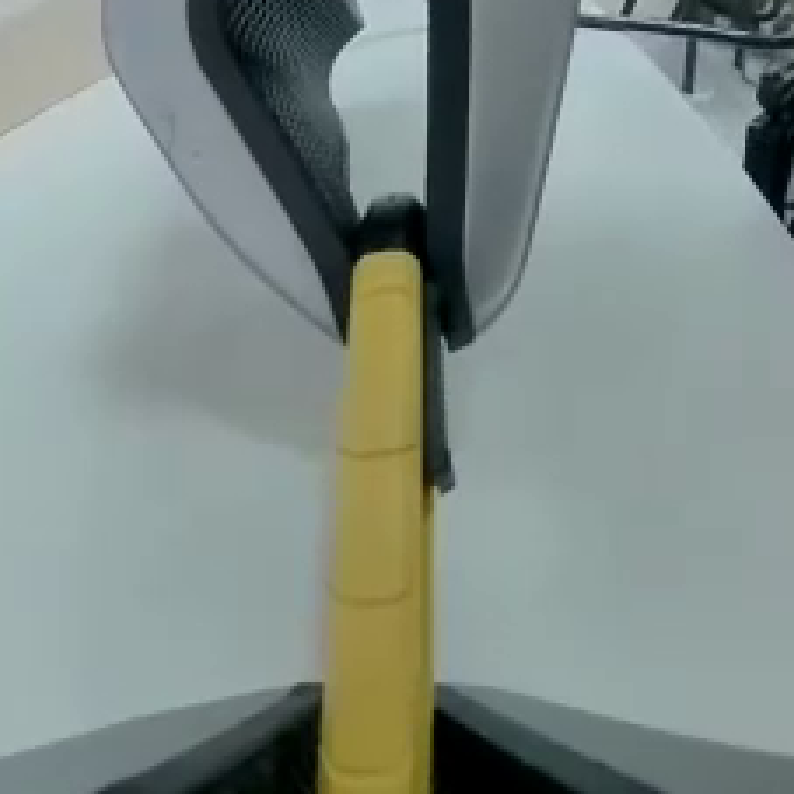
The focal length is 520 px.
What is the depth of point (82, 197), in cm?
20.7
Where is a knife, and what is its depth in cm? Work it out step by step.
Location: (376, 596)
Edge pixels: (327, 659), (431, 659)
Apparent span = 431 - 327 = 104 px
Actual span: about 1.4 cm
Distance = focal length * actual span / apparent span = 520 * 1.4 / 104 = 7.0 cm
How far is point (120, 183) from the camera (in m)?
0.208
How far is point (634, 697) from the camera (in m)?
0.103
